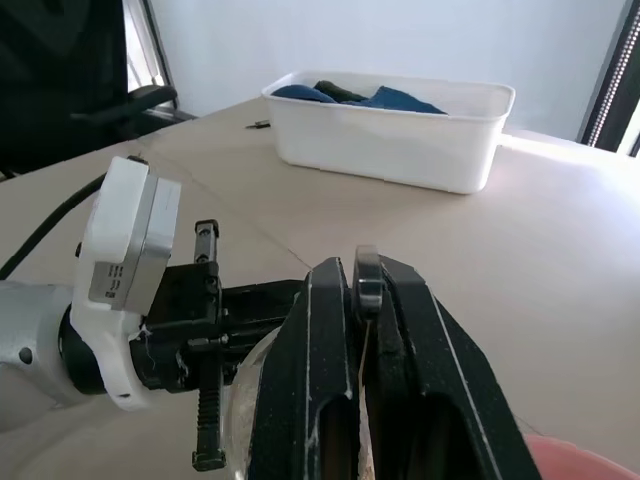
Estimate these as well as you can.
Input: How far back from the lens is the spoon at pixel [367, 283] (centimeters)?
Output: 6.9 centimeters
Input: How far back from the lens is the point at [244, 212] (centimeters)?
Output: 41.4 centimeters
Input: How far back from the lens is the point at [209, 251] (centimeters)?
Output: 18.1 centimeters
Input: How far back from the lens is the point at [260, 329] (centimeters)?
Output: 15.6 centimeters
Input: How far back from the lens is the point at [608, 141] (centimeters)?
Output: 63.7 centimeters
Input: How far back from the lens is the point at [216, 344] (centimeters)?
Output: 15.2 centimeters
